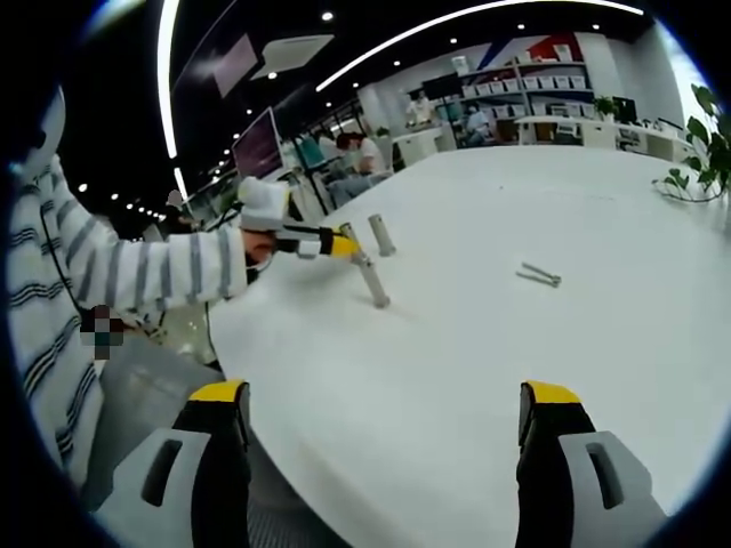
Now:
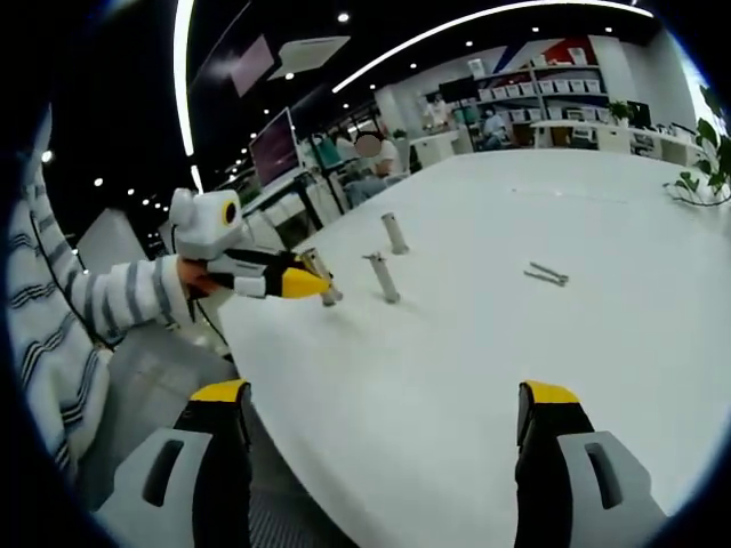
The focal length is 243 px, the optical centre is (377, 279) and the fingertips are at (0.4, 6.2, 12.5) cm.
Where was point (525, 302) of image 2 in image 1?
[518, 304]
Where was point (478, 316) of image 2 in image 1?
[470, 319]
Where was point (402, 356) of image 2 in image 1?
[395, 362]
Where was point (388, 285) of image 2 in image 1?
[377, 290]
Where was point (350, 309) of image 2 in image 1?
[338, 314]
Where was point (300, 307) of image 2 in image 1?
[289, 312]
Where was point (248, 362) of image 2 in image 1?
[237, 367]
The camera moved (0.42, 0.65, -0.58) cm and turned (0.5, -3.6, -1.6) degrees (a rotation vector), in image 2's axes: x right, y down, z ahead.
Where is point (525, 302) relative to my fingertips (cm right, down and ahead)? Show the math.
In image 1: (518, 304)
Lens distortion: too large to triangulate
Estimated depth ≈ 20.4 cm
Right of the camera ≈ 14.4 cm
Down from the camera ≈ 2.3 cm
From the fingertips = (right, down, depth) - fingertips = (14.4, 2.3, 20.4) - (0.4, 6.2, 12.5) = (14.0, -3.9, 7.9) cm
Between the fingers? no
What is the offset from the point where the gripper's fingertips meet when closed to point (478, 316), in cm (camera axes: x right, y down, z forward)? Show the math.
In image 1: (470, 319)
Lens distortion: small
With the camera's turn undone = (470, 319) rotated by (-0.5, 3.6, 1.6) degrees = (487, 325)
Parallax in x = 487 - 478 = 9 px, too small to triangulate
Estimated depth ≈ 21.6 cm
Right of the camera ≈ 9.6 cm
Down from the camera ≈ 3.6 cm
From the fingertips = (right, down, depth) - fingertips = (9.6, 3.6, 21.6) - (0.4, 6.2, 12.5) = (9.2, -2.6, 9.1) cm
Between the fingers? no
